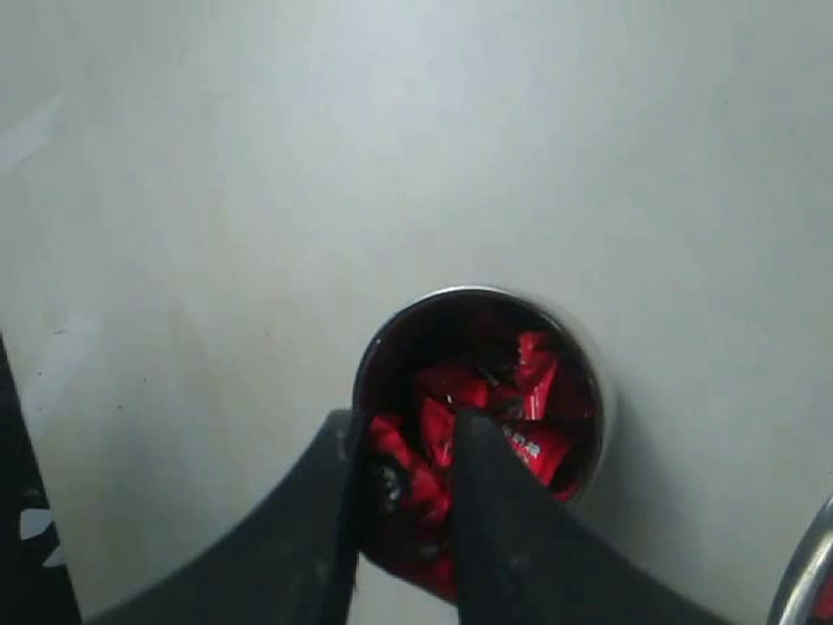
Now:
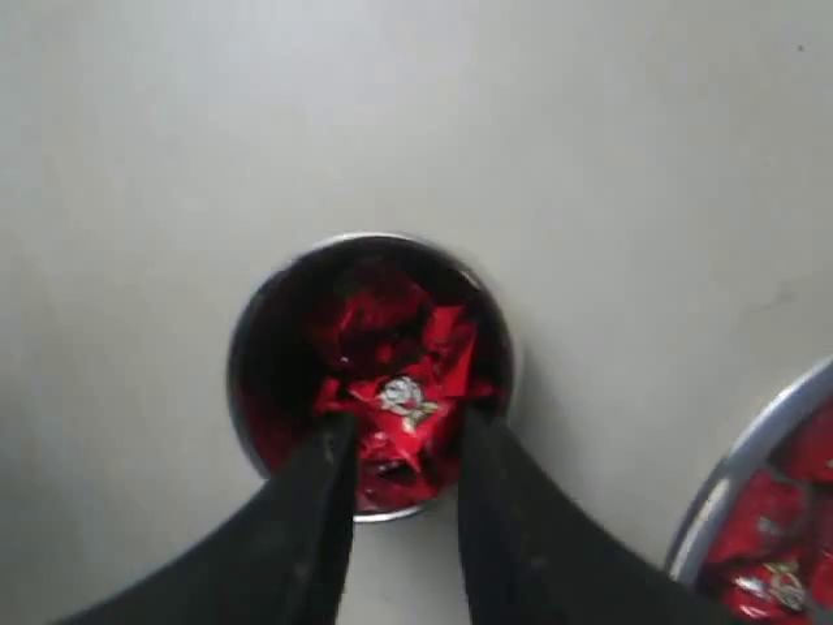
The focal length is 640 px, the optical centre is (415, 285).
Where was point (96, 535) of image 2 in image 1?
hidden
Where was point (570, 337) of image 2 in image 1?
[660, 383]
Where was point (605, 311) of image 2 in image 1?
[695, 359]
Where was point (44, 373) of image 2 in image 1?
[191, 408]
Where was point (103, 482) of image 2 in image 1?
[235, 506]
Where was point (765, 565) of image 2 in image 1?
out of view
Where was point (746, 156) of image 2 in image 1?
out of view
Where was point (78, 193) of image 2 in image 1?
[222, 254]
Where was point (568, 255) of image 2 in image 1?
[656, 305]
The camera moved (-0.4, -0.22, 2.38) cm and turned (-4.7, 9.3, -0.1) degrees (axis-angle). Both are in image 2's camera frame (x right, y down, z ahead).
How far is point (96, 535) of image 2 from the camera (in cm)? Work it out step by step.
In image 1: hidden, so can't triangulate
Estimated depth ≈ 24.1 cm
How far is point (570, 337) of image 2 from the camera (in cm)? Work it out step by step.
In image 1: (660, 383)
Lens distortion: small
With the camera's turn undone = (660, 383) rotated by (4.7, -9.3, 0.1) degrees = (545, 327)
Parallax in x = 545 - 570 = -25 px
Pixels from centre = 545 - 415 = 130 px
Depth = (focal length · move right - pixels from centre · move ahead) / parallax = (640 · (-0.4) - 130 · 2.38) / (-25) = (-256 - 309.4) / (-25) = -565.4 / (-25) = 22.6 cm
